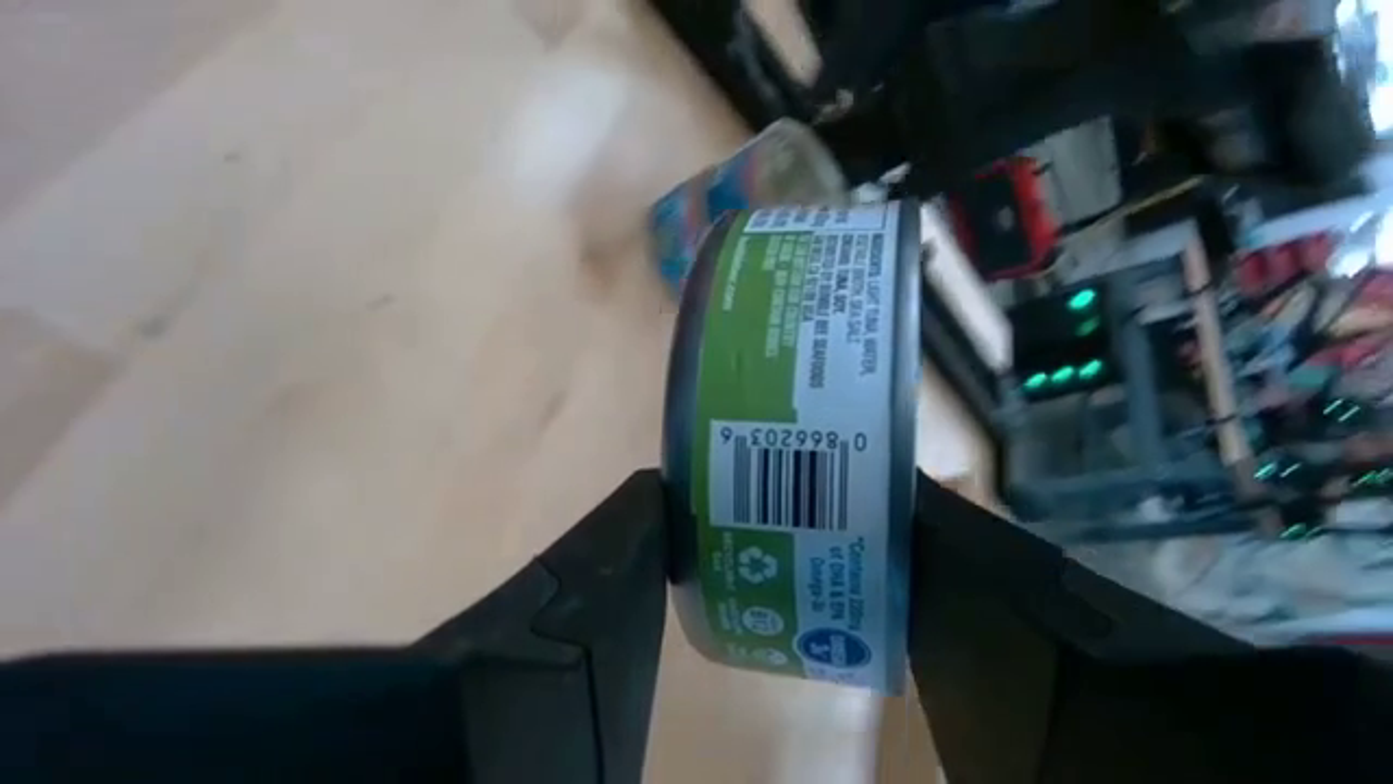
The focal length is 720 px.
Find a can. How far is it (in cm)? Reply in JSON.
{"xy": [795, 340], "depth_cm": 9.6}
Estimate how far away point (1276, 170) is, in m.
0.188
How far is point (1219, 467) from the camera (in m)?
3.038
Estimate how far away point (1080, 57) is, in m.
0.190
